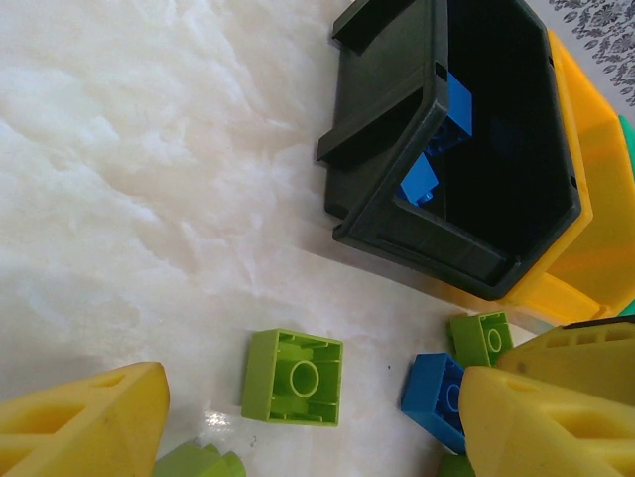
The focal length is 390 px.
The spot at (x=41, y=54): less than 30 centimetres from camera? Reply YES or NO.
YES.
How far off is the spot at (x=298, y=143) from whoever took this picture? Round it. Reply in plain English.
Relative to the camera, the spot at (x=298, y=143) sits at a depth of 20 centimetres.
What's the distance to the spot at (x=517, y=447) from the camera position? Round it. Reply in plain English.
The depth at the spot at (x=517, y=447) is 7 centimetres.
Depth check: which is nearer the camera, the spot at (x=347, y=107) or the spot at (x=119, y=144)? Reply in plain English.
In this photo, of the spot at (x=347, y=107) and the spot at (x=119, y=144), the one closer to the camera is the spot at (x=119, y=144).
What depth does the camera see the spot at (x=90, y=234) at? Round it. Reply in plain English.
Along the camera's viewing axis, the spot at (x=90, y=234) is 13 centimetres out.
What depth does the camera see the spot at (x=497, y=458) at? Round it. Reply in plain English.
From the lens, the spot at (x=497, y=458) is about 8 centimetres away.
